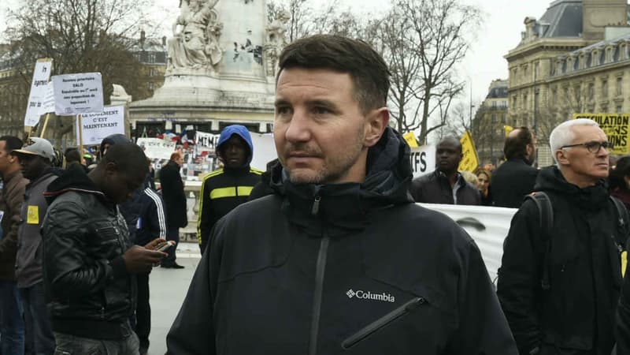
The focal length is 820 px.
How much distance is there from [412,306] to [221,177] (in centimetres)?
502

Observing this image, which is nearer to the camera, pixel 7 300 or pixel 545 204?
pixel 545 204

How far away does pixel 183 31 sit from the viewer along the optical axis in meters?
24.5

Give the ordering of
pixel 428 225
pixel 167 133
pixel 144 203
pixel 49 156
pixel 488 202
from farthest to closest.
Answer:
pixel 167 133, pixel 488 202, pixel 144 203, pixel 49 156, pixel 428 225

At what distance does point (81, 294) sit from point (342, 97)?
2308 millimetres

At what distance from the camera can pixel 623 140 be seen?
12.2m

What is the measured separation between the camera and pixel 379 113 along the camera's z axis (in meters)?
2.24

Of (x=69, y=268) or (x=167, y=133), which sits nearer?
(x=69, y=268)

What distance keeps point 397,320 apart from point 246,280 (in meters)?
0.41

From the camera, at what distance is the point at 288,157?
7.13ft

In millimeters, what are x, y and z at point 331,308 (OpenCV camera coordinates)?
(42, 327, 2055)

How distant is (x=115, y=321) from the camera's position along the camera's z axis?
4113mm

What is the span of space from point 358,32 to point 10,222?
4693cm

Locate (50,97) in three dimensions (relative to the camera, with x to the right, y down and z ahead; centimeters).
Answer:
(-449, -136, 1398)

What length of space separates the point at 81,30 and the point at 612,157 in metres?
46.3

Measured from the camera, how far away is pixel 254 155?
37.4 ft

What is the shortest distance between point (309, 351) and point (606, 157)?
258 cm

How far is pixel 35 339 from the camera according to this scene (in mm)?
5668

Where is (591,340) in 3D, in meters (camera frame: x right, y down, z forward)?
(1.27, 0.75, 3.78)

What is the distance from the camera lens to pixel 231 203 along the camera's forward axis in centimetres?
686

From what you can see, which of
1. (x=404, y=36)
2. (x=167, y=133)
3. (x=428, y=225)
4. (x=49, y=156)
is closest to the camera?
(x=428, y=225)

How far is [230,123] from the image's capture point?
81.3 feet

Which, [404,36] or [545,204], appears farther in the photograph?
[404,36]
